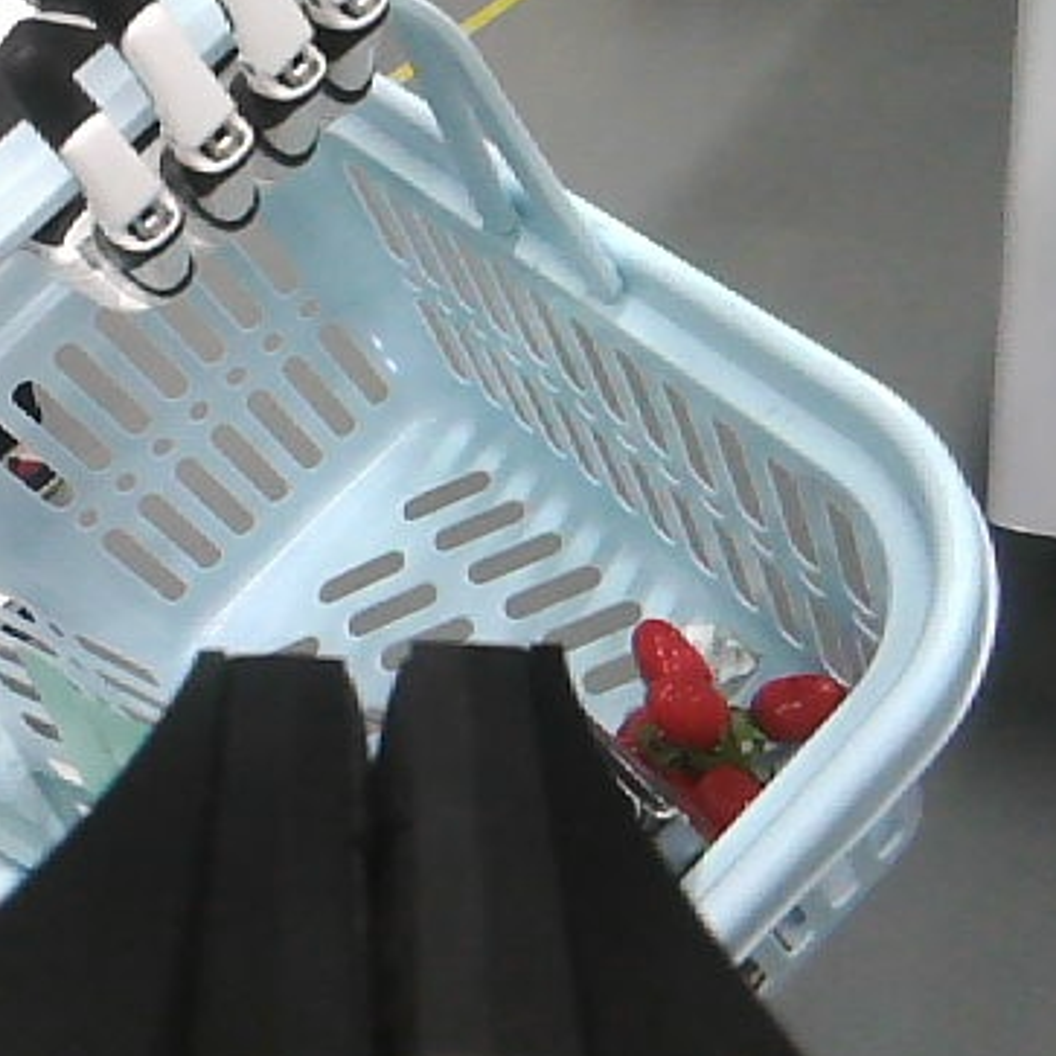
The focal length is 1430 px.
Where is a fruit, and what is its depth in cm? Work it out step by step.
Pixel: (792, 705)
Edge pixels: (765, 730), (821, 675)
Apparent span = √((821 − 765)² + (730 − 675)²) = 78 px
Actual span ≈ 2.3 cm
Depth = focal length × actual span / apparent span = 1430 × 2.3 / 78 = 42.2 cm
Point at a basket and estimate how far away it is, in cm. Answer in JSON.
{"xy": [434, 402], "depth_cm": 54.8}
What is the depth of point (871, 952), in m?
1.123
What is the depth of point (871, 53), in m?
2.621
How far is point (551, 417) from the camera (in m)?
0.485
